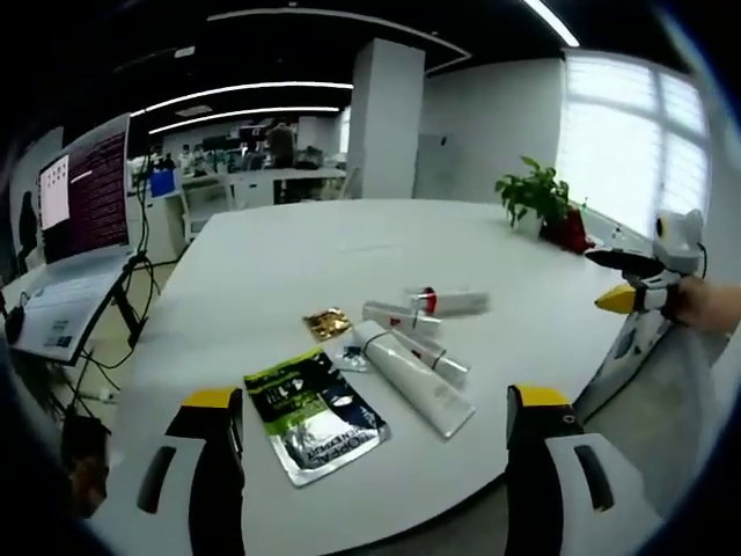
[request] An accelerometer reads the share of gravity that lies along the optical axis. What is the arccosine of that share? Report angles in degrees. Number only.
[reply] 61
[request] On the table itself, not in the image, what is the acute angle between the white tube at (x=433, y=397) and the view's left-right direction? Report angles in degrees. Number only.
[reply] 48
